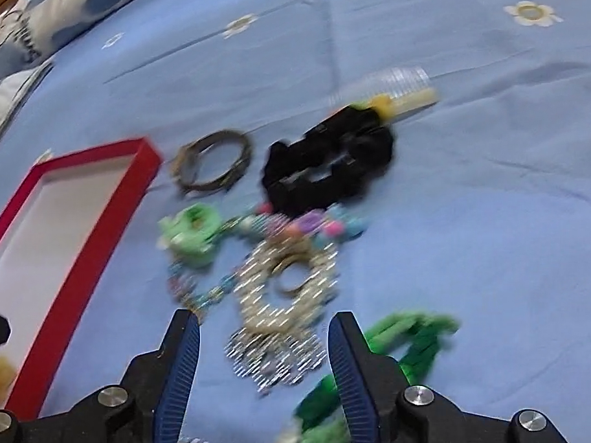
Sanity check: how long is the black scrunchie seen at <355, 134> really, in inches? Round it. Roughly 3 in.
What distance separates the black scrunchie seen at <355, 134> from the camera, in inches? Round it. I'd estimate 9 in.
